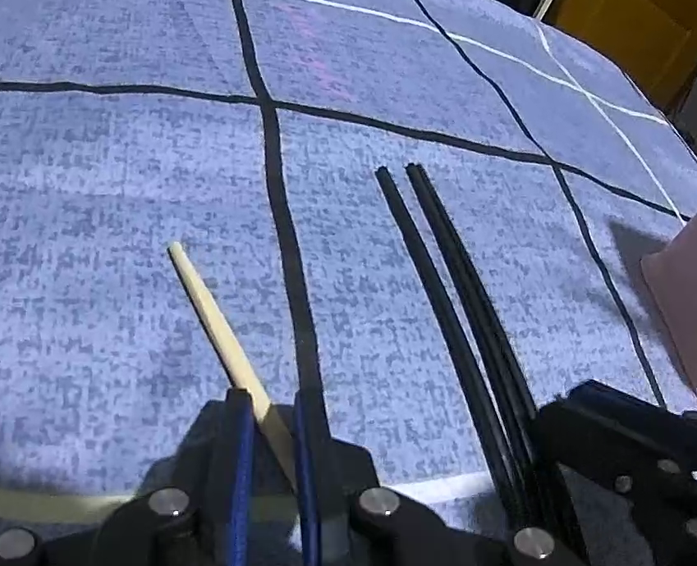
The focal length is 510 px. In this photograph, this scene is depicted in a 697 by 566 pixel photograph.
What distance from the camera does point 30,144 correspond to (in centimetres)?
14.3

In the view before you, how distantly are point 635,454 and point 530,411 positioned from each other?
0.046m

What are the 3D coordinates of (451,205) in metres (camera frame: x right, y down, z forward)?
(0.044, -0.033, 0.212)

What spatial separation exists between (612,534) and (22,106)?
0.265 meters

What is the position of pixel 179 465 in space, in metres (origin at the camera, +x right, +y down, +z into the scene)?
(-0.031, 0.035, 0.087)

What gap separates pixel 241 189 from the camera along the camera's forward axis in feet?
0.553

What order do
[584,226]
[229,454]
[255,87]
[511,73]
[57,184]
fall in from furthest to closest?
1. [511,73]
2. [584,226]
3. [255,87]
4. [57,184]
5. [229,454]

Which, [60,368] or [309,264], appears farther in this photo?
[309,264]

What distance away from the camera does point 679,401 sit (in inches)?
7.84

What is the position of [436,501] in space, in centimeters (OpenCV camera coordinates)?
(2.6, 6.0, 13.0)

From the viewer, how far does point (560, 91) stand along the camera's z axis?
0.380 metres

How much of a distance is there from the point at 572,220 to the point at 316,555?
223mm

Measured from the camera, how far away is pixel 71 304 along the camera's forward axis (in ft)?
0.393

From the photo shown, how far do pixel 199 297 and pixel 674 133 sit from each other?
56.4 cm

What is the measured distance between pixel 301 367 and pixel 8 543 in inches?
3.61

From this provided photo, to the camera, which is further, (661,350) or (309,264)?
(661,350)

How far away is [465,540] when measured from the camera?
0.074 meters

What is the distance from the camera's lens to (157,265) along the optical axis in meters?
0.138

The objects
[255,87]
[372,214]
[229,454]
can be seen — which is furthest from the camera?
[255,87]

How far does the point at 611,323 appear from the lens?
209 millimetres

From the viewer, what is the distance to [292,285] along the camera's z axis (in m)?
0.154

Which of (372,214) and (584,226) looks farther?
(584,226)

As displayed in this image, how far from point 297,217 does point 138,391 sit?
0.082 meters
